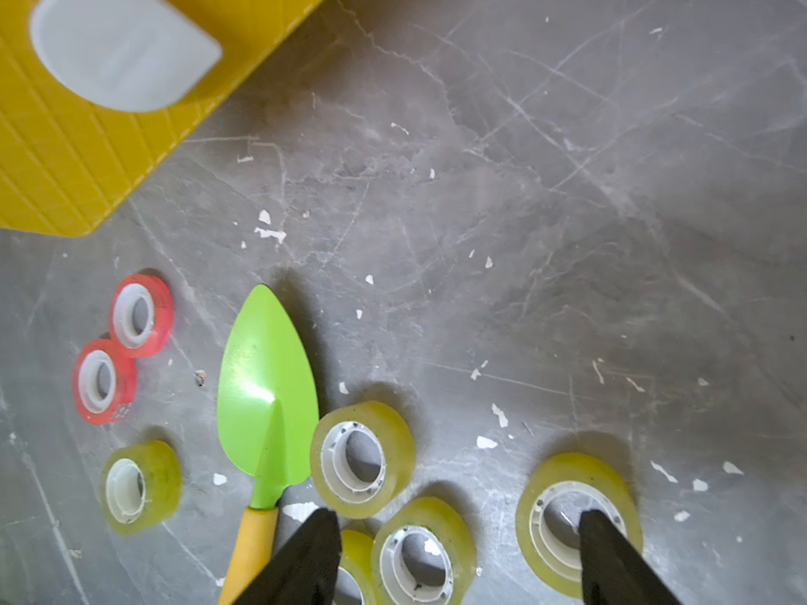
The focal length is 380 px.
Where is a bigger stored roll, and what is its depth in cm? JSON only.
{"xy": [573, 473], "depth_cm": 15.3}
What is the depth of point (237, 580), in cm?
19.6
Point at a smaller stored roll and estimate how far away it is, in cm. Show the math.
Location: (140, 473)
Endpoints: (99, 498), (181, 477)
Span in the image = √((181 - 99)² + (498 - 477)²) = 85 px
True span ≈ 5.2 cm
Distance from the camera = focal length × true span / span in the image = 380 × 5.2 / 85 = 23.2 cm
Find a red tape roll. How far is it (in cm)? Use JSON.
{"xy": [140, 288], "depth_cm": 25.4}
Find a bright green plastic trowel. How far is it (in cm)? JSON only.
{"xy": [266, 378], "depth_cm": 21.8}
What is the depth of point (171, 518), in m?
0.245
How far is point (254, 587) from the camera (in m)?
0.069
